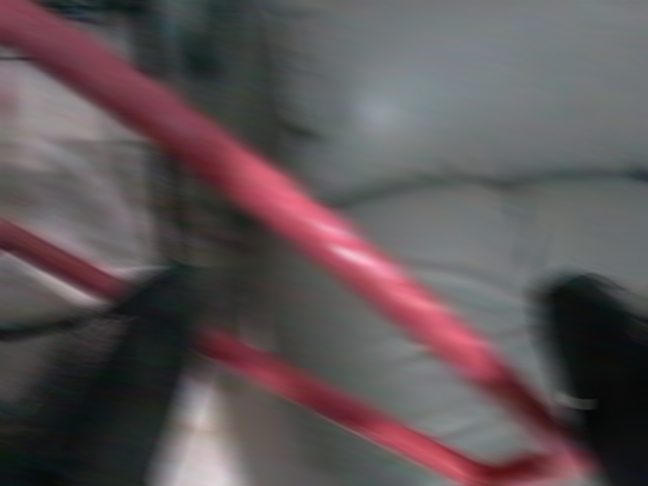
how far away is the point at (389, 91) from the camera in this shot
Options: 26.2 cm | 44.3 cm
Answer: 44.3 cm
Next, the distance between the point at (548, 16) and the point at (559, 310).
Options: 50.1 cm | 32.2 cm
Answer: 50.1 cm
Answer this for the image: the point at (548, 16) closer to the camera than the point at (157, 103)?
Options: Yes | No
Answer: No
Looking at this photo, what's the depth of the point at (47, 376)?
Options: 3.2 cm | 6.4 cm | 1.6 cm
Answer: 6.4 cm
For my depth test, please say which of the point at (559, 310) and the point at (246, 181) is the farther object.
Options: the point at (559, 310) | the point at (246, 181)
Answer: the point at (559, 310)
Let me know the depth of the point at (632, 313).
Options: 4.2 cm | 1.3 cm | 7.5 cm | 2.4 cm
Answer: 7.5 cm
